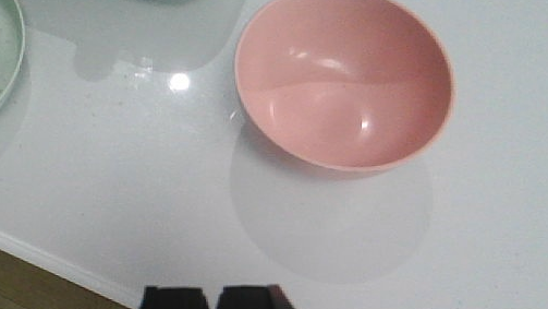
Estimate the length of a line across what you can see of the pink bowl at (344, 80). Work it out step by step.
Physical size ≈ 13.7 cm
Edge pixels: (235, 78), (450, 78)
Size in pixels = 450 − 235 = 215 px
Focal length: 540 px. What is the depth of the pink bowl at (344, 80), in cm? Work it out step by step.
Depth = focal length × physical size / size in pixels = 540 × 13.7 / 215 = 34.4 cm
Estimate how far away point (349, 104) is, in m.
0.371
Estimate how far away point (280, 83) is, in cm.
36.4
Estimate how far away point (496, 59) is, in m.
0.409
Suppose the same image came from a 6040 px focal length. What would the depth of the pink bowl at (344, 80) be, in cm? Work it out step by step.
Depth = focal length × physical size / size in pixels = 6040 × 13.7 / 215 = 384.9 cm
